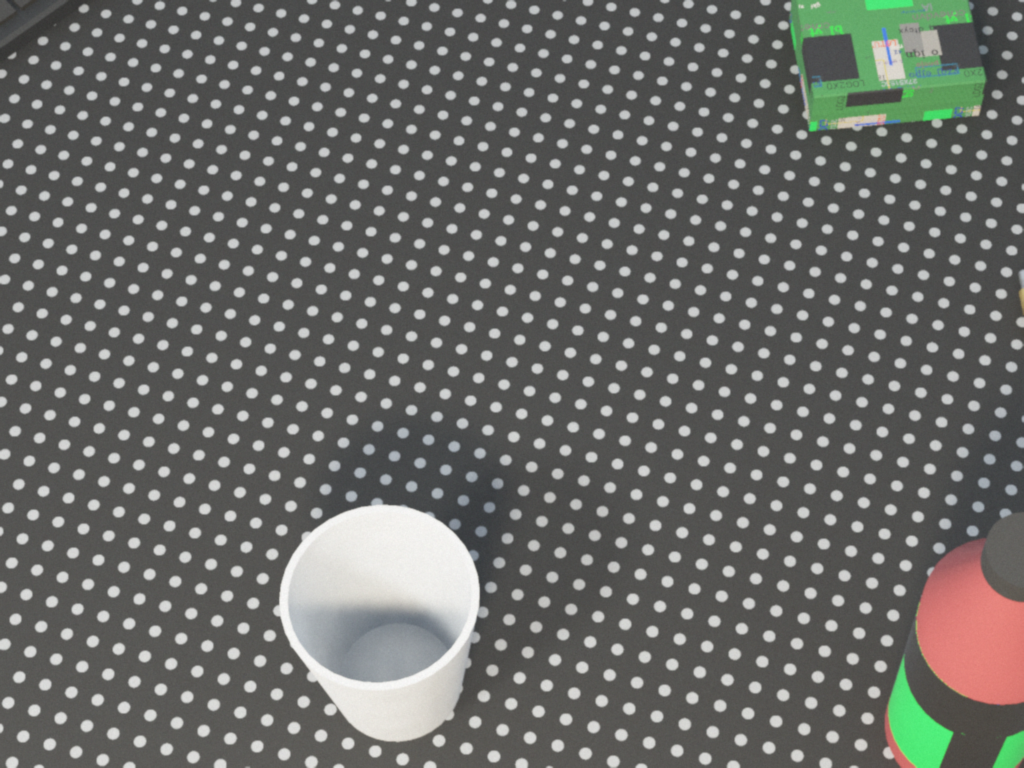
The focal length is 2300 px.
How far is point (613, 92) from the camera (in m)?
1.152
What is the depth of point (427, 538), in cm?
95.0
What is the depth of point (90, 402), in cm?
107.9
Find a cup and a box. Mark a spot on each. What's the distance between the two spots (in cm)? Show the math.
Cup: at (383, 617), depth ≈ 101.1 cm
Box: at (886, 61), depth ≈ 111.9 cm
Gap across the image ≈ 35.3 cm
Depth gap = 111.9 − 101.1 = 10.8 cm
Straight-line distance = √(gap across the image² + depth gap²) = √(35.3² + 10.8²) = 36.9 cm
